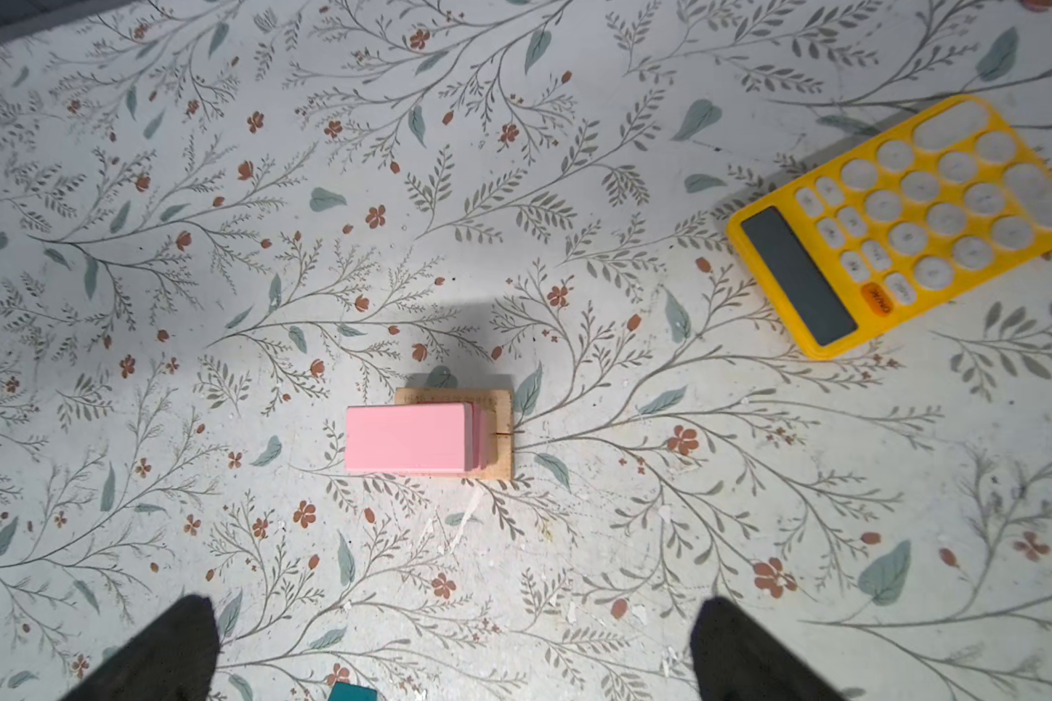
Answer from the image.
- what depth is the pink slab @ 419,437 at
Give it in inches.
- ~8.8 in.
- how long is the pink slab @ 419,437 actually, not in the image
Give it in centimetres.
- ~6.2 cm.
